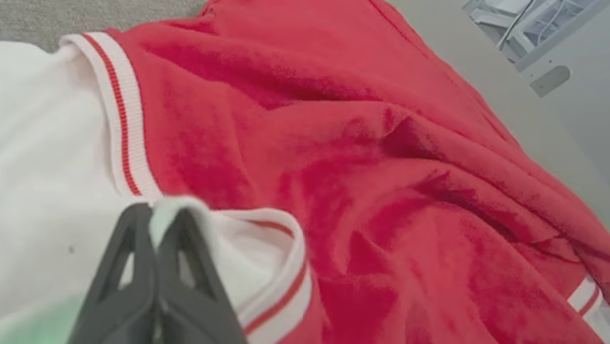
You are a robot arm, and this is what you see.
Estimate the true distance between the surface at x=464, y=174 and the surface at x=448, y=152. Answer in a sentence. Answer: The real-world distance between the surface at x=464, y=174 and the surface at x=448, y=152 is approximately 1.3 centimetres.
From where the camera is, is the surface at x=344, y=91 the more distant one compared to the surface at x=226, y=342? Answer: Yes
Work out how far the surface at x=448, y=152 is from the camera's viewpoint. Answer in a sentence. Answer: The depth of the surface at x=448, y=152 is 26.6 centimetres.
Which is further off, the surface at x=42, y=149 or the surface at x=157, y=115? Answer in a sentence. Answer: For the surface at x=42, y=149 versus the surface at x=157, y=115, the deeper object is the surface at x=157, y=115.
